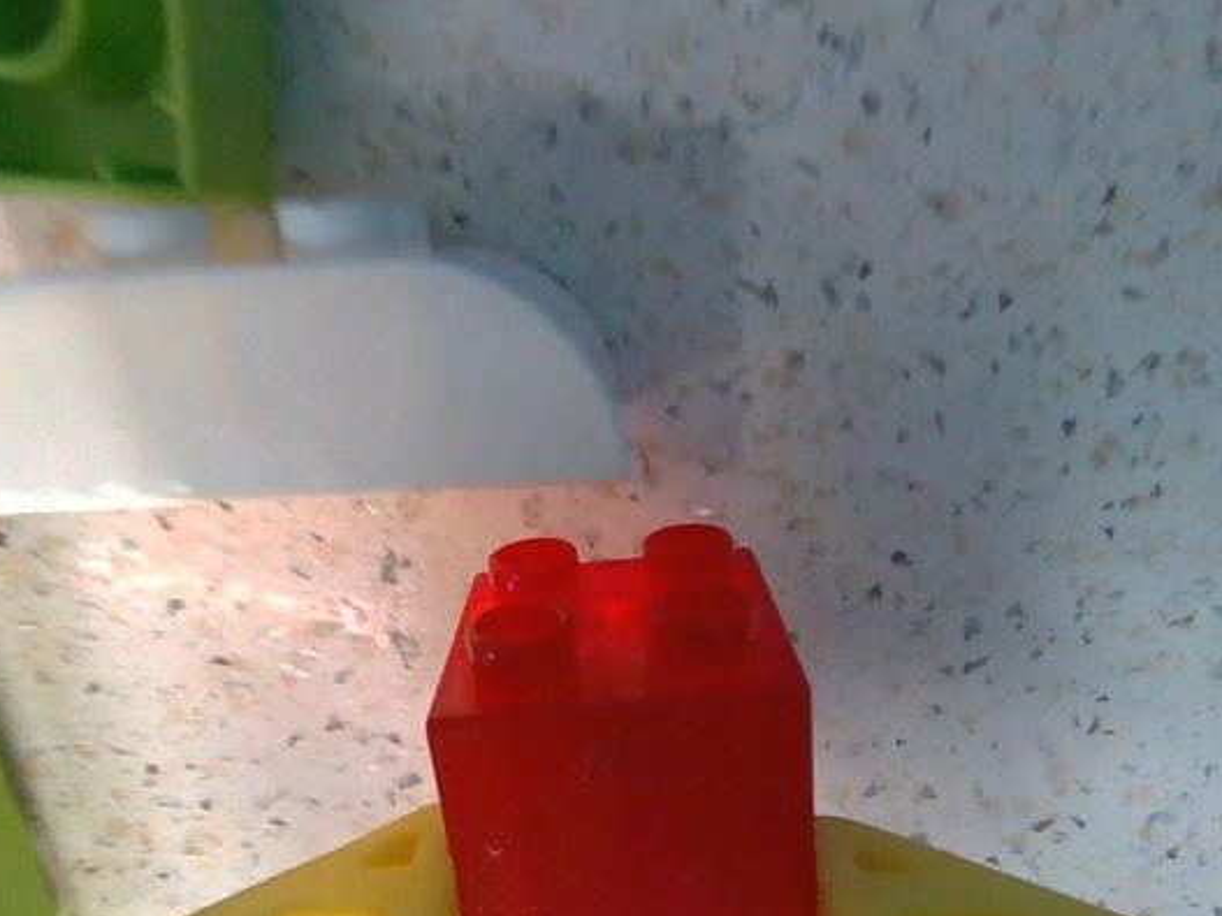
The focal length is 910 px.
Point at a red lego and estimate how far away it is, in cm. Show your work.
Pixel: (622, 708)
Opposite edges: (444, 806), (811, 772)
Apparent span = √((811 − 444)² + (806 − 772)²) = 369 px
Physical span ≈ 3.0 cm
Depth = focal length × physical span ÷ apparent span = 910 × 3.0 ÷ 369 = 7.4 cm
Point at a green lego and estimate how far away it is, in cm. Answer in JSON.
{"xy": [52, 77], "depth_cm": 7.6}
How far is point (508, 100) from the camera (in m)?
0.096
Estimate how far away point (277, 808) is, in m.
0.124
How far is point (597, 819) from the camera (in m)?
0.074
